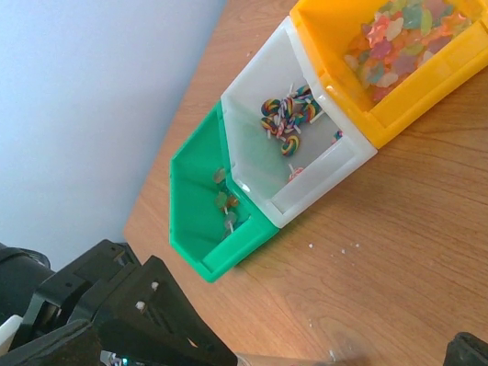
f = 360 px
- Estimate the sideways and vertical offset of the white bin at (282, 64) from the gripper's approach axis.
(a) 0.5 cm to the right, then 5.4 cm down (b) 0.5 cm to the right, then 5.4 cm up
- (b)
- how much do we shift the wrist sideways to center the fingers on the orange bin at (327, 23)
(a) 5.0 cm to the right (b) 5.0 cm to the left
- (a)
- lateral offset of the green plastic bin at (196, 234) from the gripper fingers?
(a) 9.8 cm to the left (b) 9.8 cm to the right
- (a)
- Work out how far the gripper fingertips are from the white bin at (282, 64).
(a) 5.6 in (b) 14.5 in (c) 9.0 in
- (b)
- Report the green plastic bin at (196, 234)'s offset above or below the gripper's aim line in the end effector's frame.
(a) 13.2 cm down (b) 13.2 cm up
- (a)
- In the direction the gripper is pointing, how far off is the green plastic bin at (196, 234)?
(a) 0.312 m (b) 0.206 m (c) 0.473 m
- (a)
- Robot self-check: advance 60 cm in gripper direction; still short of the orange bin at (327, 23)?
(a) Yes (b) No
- (b)
